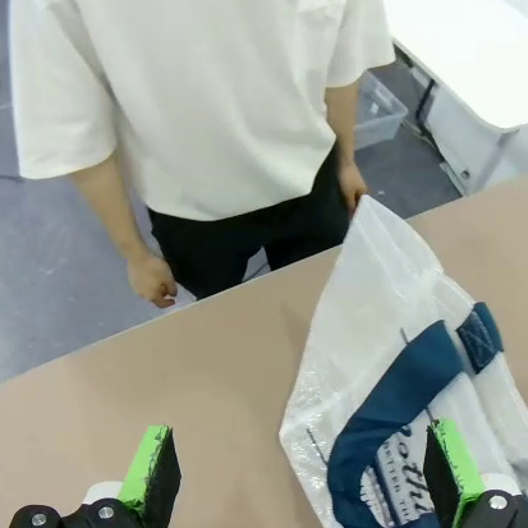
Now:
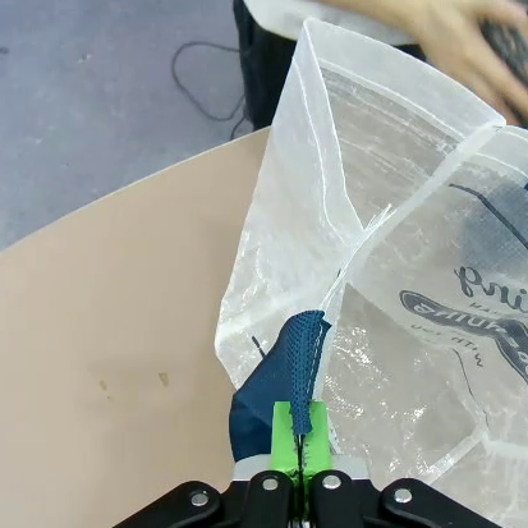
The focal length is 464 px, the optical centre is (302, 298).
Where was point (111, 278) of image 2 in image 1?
[115, 403]
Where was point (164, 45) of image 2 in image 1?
hidden
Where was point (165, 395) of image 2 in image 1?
hidden
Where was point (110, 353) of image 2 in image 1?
[112, 465]
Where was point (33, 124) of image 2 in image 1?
[46, 255]
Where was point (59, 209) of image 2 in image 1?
[67, 337]
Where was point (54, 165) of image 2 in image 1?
[64, 296]
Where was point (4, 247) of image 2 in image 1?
[14, 368]
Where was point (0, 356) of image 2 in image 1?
[18, 459]
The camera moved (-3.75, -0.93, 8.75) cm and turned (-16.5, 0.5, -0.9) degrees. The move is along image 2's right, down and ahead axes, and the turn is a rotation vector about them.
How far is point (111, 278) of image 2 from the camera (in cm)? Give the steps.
Same point in image 1: (115, 403)
Lens distortion: too large to triangulate
Depth by eye ≈ 42.4 cm
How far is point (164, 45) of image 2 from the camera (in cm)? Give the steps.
Same point in image 1: hidden, so can't triangulate
Depth by eye ≈ 142.3 cm
